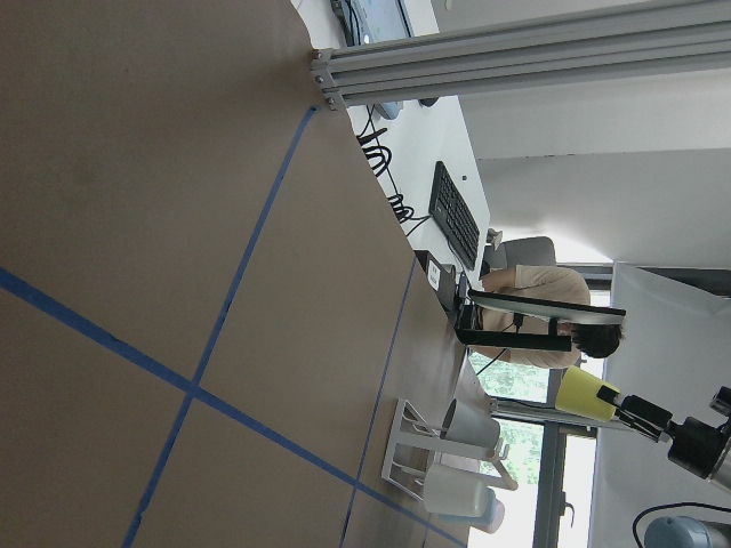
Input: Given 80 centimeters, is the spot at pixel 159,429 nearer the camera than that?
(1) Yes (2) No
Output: (1) Yes
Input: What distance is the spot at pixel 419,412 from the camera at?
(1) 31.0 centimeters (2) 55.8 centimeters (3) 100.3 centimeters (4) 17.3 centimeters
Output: (3) 100.3 centimeters
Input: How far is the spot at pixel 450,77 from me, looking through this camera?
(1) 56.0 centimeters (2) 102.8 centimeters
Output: (1) 56.0 centimeters
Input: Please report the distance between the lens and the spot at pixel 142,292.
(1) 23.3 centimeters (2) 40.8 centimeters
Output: (2) 40.8 centimeters
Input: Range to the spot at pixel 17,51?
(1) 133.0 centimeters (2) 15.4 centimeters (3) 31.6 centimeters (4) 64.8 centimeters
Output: (3) 31.6 centimeters
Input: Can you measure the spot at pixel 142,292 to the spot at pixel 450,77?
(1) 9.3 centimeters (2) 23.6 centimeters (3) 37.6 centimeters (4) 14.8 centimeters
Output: (3) 37.6 centimeters
